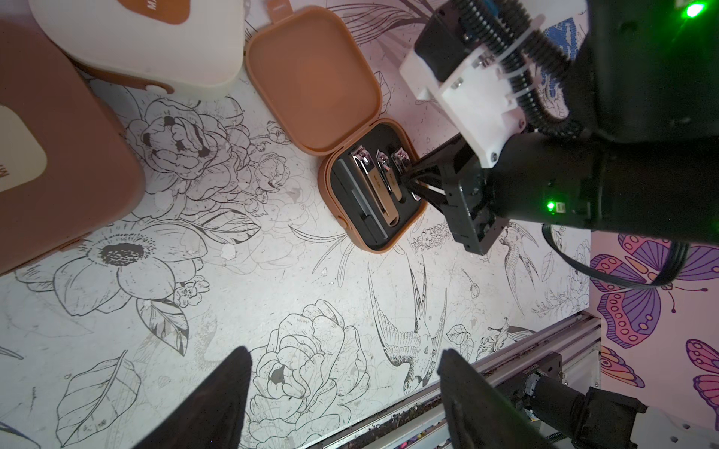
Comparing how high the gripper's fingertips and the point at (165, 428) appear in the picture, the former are higher.
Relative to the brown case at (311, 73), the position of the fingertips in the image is lower.
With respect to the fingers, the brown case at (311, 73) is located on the left.
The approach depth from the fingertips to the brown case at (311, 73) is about 20.2 centimetres.
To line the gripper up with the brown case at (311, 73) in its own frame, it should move 3.3 centimetres left and 9.7 centimetres up.
